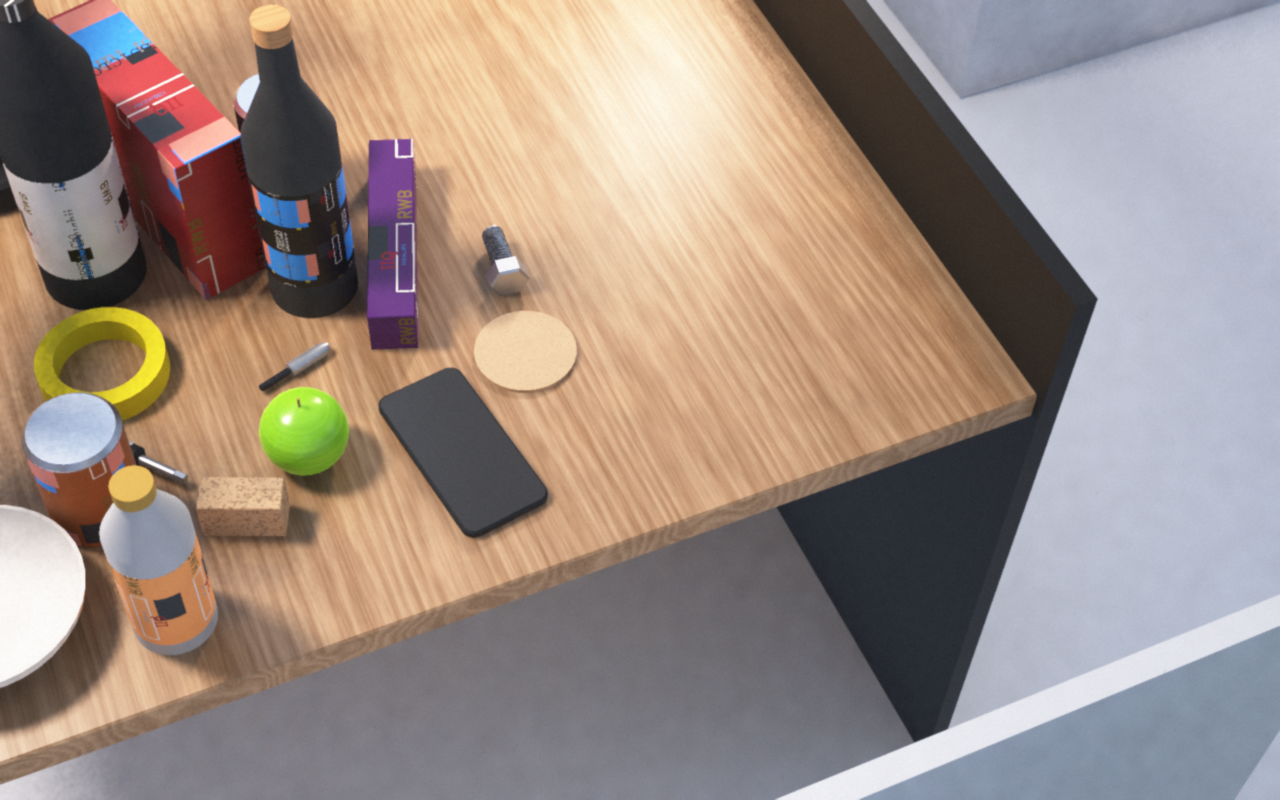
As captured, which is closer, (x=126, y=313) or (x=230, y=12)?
(x=126, y=313)

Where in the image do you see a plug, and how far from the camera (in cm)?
(298, 364), 153.2 cm

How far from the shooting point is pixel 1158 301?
249.6 centimetres

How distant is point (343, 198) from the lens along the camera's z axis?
1505mm

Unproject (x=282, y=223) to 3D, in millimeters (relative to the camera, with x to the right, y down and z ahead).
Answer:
(-290, -143, 1485)

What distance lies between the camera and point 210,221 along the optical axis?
1.526 meters

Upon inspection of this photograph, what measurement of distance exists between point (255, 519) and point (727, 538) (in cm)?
91.6

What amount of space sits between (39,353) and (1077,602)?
126.1 centimetres

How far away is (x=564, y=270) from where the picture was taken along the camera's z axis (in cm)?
162.0

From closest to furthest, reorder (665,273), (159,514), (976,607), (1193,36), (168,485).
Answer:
(159,514)
(168,485)
(665,273)
(976,607)
(1193,36)

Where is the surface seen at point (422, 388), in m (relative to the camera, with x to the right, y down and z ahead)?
(-0.181, -0.010, 1.524)

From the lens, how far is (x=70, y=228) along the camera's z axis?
1495 mm

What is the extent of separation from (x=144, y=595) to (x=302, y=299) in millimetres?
345

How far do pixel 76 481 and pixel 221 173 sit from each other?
29.4cm

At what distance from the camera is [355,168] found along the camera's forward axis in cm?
168.9

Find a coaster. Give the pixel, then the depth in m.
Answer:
(525,351), 1.557 m

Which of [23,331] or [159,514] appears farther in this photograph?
[23,331]

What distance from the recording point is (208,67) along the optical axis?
1766mm

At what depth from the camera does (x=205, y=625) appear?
1.369 m
